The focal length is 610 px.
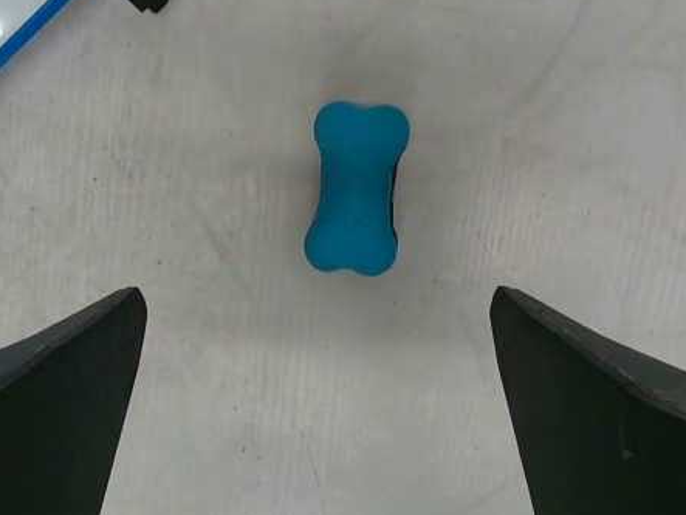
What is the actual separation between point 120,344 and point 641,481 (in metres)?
0.104

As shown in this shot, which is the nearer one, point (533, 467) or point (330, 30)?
point (533, 467)

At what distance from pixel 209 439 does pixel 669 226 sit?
241 millimetres

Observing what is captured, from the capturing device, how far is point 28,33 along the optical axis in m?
0.256

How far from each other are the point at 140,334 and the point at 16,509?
2.40 inches

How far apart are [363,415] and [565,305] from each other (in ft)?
0.361

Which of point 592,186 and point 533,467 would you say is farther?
point 592,186

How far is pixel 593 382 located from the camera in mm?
98

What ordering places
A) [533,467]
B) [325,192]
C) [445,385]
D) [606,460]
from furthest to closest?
[445,385] > [325,192] > [533,467] > [606,460]

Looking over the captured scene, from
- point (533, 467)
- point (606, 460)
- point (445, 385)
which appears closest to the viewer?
point (606, 460)

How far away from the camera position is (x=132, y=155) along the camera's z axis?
0.289 m

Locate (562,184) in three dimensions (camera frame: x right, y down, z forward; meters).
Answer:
(0.098, -0.033, 0.271)

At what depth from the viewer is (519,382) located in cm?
13.4

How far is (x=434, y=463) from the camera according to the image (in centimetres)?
30.4

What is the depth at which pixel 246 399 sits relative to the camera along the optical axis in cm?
30.4

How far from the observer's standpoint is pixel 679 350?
0.280m

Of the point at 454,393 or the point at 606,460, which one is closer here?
the point at 606,460

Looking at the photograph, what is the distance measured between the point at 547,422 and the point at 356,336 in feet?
0.598

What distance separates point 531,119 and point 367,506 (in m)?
0.204

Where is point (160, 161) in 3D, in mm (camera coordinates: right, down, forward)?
(-89, -47, 289)

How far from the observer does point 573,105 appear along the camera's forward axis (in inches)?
10.46

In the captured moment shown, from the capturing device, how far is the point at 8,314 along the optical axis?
30.2 centimetres

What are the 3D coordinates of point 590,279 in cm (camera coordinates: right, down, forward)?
(11.1, 1.0, 27.6)
